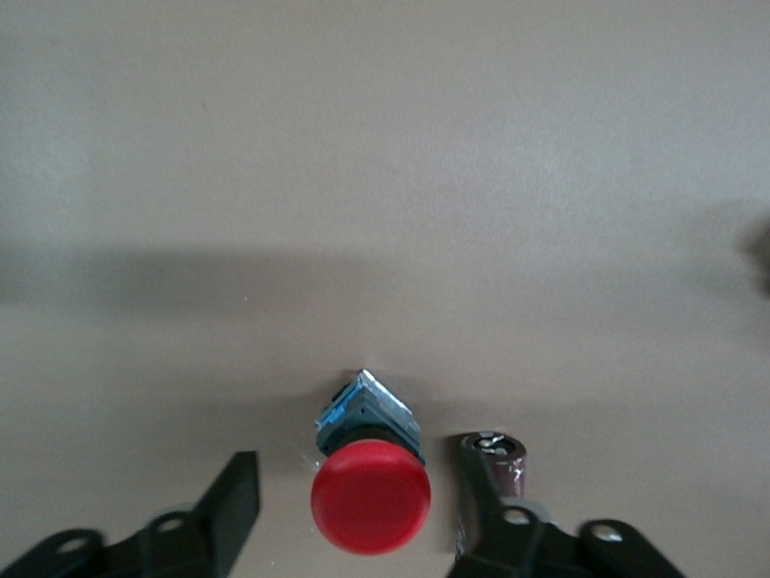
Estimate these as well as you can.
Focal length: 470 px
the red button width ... 4 centimeters.
